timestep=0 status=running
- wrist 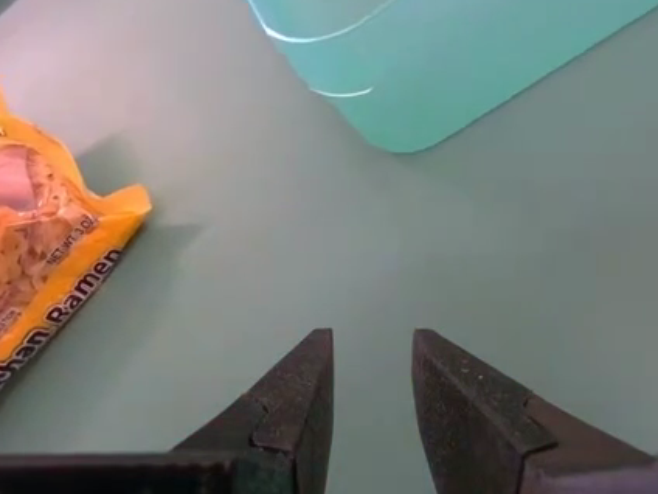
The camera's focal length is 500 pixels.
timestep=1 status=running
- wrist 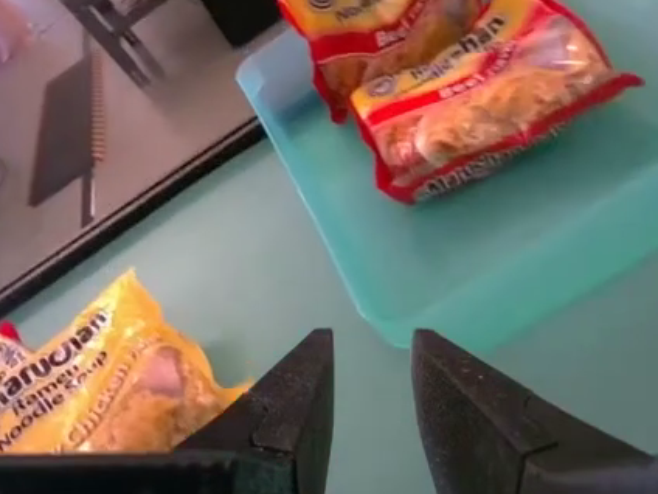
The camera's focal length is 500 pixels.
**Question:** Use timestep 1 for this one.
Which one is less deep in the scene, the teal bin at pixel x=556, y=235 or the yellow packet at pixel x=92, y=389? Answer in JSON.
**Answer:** {"value": "teal bin"}

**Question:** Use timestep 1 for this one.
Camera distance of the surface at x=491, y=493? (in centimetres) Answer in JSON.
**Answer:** {"value_cm": 6.6}

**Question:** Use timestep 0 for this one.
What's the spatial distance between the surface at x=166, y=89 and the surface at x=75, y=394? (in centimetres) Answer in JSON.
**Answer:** {"value_cm": 12.9}

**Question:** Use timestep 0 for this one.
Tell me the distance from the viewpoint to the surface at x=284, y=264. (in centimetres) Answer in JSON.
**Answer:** {"value_cm": 16.7}

